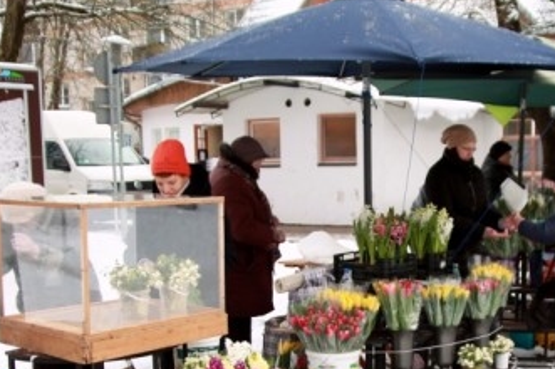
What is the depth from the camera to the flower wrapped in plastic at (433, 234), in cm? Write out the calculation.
Edges: (430, 203), (430, 255)
Physical span across the view ≈ 33.8 cm
Apparent span = 255 - 203 = 52 px
Focal length ≈ 870 px
Depth = focal length · physical span / apparent span = 870 · 33.8 / 52 = 565.5 cm
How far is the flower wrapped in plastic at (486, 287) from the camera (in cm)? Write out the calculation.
Edges: (489, 261), (489, 319)
Physical span across the view ≈ 36.5 cm
Apparent span = 319 - 261 = 58 px
Depth = focal length · physical span / apparent span = 870 · 36.5 / 58 = 547.5 cm
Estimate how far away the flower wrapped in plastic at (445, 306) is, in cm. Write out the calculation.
Edges: (445, 280), (445, 328)
Physical span across the view ≈ 29.0 cm
Apparent span = 328 - 280 = 48 px
Depth = focal length · physical span / apparent span = 870 · 29.0 / 48 = 525.6 cm
